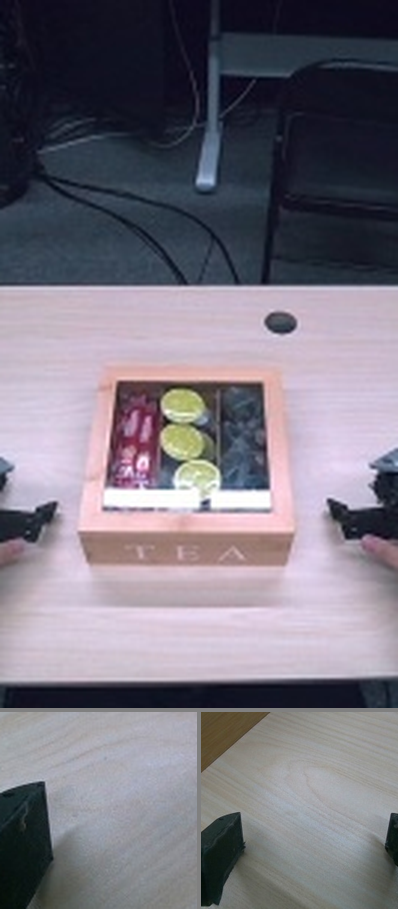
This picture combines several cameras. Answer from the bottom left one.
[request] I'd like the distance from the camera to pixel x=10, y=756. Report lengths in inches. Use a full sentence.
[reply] The z-distance from the camera to pixel x=10, y=756 is 4.8 inches.
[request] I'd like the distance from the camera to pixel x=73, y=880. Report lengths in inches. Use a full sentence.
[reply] The z-distance from the camera to pixel x=73, y=880 is 4.0 inches.
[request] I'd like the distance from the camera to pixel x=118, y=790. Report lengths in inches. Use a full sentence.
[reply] The z-distance from the camera to pixel x=118, y=790 is 4.4 inches.
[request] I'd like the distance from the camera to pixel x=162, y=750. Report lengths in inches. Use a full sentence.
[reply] The z-distance from the camera to pixel x=162, y=750 is 4.5 inches.
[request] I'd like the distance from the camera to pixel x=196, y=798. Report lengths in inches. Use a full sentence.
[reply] The z-distance from the camera to pixel x=196, y=798 is 4.1 inches.
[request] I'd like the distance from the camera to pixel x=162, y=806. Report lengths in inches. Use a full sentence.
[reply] The z-distance from the camera to pixel x=162, y=806 is 4.2 inches.
